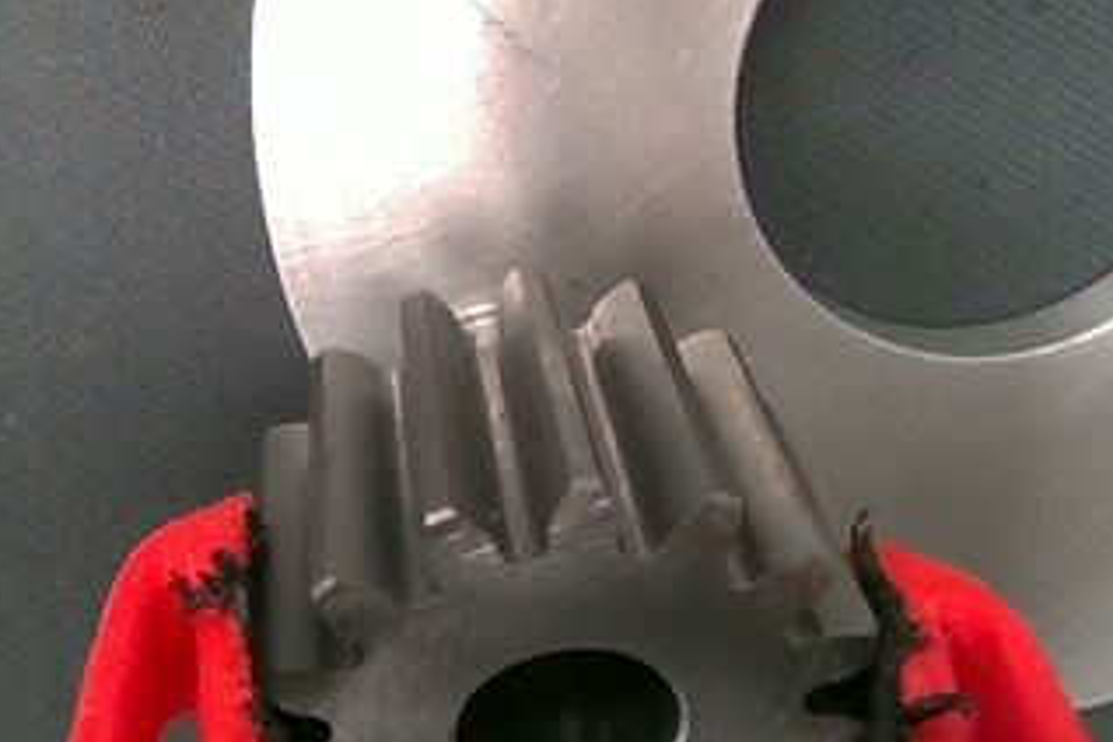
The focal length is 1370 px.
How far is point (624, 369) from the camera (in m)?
0.095
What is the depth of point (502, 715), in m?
0.092
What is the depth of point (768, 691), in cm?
8.6
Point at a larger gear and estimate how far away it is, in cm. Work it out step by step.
Position in the image: (558, 617)
Endpoints: (267, 596), (855, 596)
Size in pixels = 855 - 267 = 588 px
Physical size ~ 3.7 cm
Distance = focal length * physical size / size in pixels = 1370 * 3.7 / 588 = 8.6 cm
